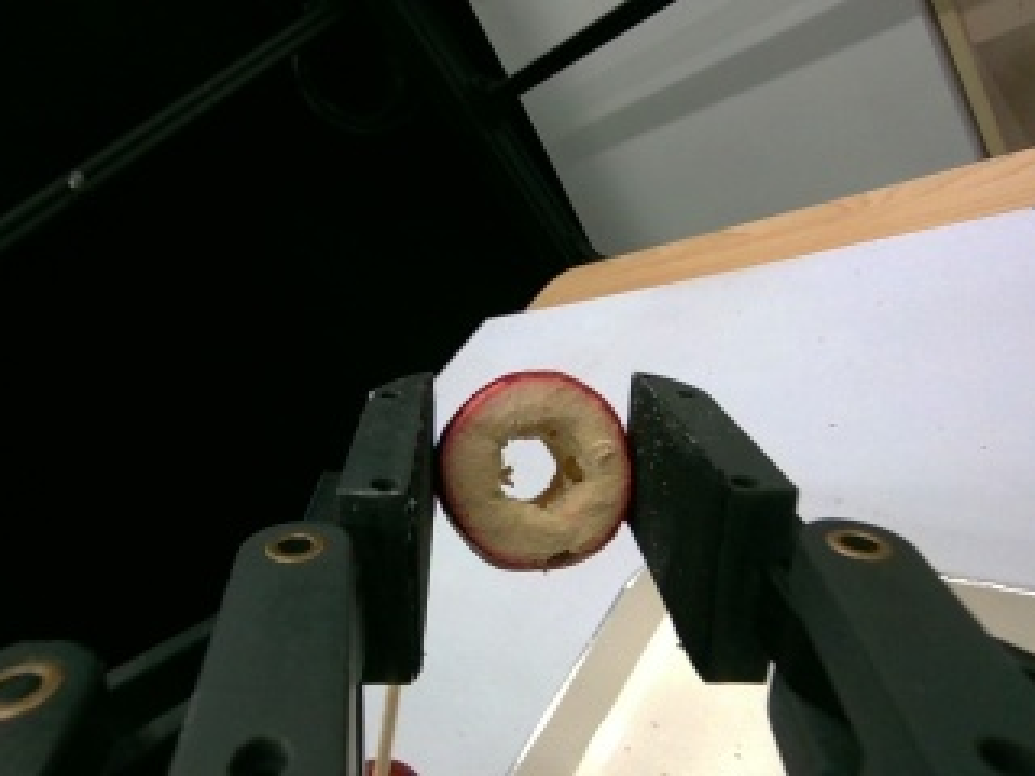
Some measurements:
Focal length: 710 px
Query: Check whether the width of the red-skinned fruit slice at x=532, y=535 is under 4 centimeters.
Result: yes
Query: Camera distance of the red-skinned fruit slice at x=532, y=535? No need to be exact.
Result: 8 centimeters
